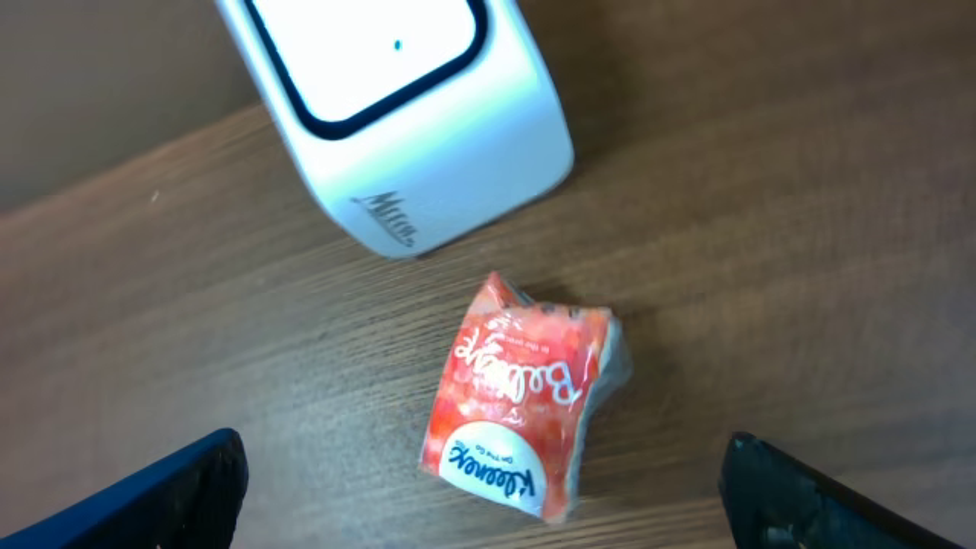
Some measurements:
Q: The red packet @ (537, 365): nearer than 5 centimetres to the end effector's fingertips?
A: No
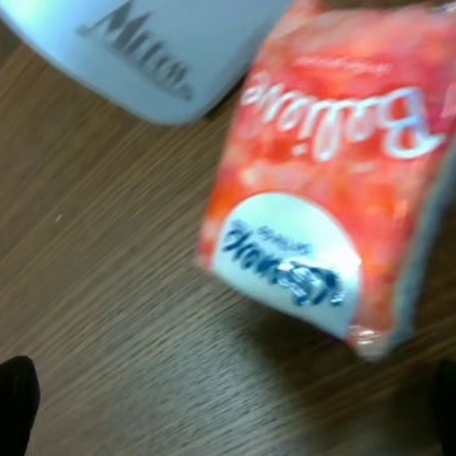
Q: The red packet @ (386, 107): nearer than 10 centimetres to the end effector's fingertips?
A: Yes
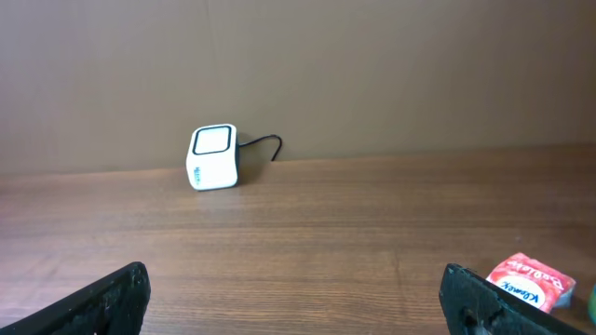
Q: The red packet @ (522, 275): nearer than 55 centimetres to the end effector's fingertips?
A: Yes
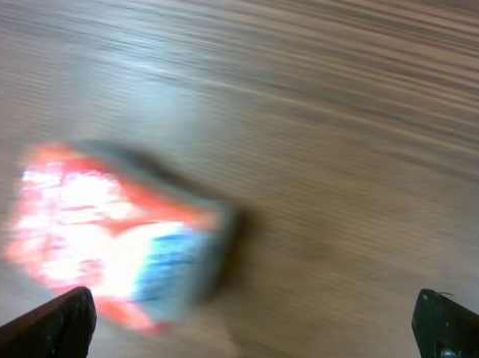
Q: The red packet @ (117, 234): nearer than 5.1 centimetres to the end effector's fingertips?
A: No
